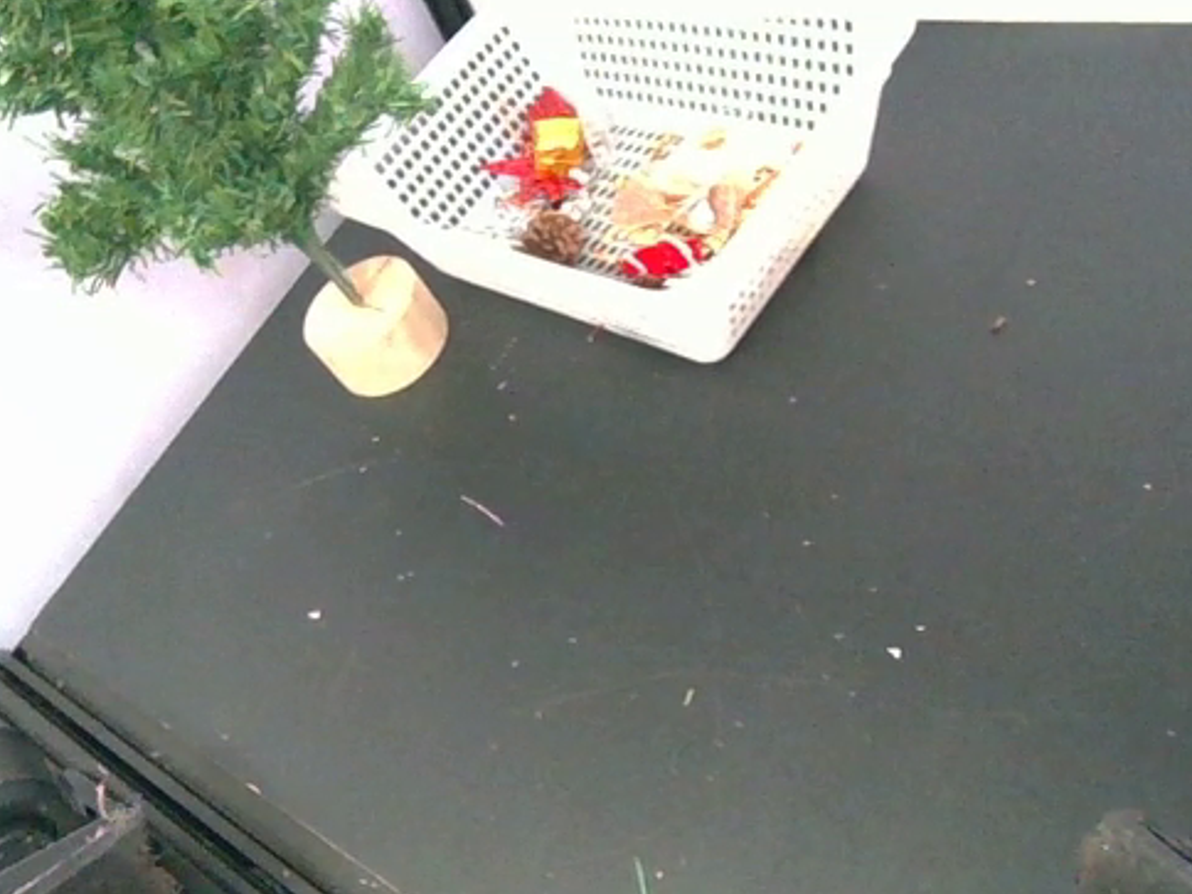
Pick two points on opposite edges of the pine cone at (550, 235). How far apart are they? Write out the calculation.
Real size ≈ 4.2 cm
Edges: (530, 225), (583, 252)
Size in the image = √((583 - 530)² + (252 - 225)²) = 59 px
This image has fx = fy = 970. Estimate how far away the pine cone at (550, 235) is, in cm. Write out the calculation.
Depth = focal length × real size / size in the image = 970 × 4.2 / 59 = 69.1 cm
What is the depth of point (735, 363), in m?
0.61
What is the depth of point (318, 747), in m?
0.58
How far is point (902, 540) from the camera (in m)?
0.51
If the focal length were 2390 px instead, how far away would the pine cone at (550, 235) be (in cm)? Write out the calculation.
Depth = focal length × real size / size in the image = 2390 × 4.2 / 59 = 170.1 cm
